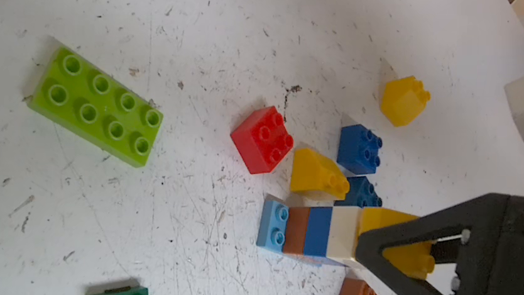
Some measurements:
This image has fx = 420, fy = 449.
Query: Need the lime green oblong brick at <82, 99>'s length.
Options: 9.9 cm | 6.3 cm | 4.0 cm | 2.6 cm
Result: 6.3 cm
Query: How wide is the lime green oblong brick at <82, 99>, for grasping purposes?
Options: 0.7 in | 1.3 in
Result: 1.3 in
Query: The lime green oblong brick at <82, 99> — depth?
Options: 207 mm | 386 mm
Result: 207 mm
